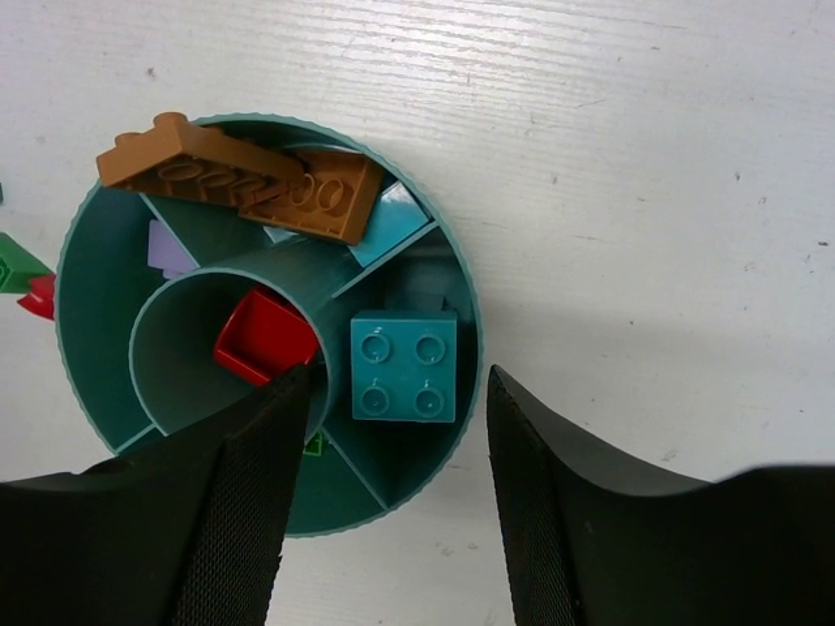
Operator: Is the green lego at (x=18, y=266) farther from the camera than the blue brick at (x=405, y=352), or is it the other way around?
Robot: green lego
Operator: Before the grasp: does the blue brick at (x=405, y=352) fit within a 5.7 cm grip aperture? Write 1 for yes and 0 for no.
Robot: 1
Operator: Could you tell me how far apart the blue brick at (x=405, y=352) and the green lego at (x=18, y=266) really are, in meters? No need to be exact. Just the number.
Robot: 0.23
